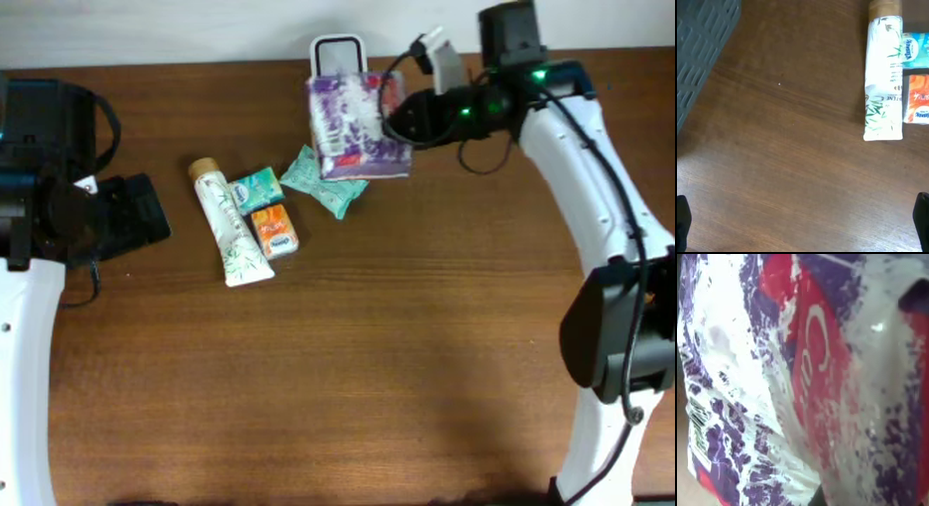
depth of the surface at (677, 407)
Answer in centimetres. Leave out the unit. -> 59.1
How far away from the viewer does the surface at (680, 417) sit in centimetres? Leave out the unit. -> 58.0
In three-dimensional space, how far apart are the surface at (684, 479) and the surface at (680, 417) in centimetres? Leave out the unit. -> 10.2
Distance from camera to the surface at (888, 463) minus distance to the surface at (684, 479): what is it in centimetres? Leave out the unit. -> -47.0
